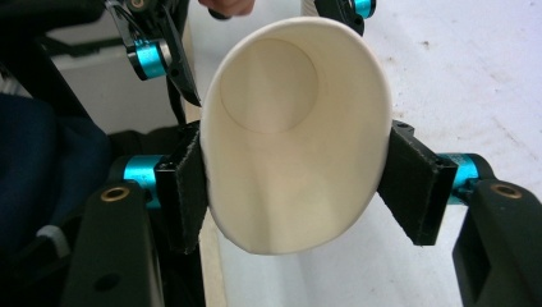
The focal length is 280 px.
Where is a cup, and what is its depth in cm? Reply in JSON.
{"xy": [294, 140], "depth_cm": 14.4}
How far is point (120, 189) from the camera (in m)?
0.071
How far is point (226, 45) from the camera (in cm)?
33.0
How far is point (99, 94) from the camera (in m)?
1.123
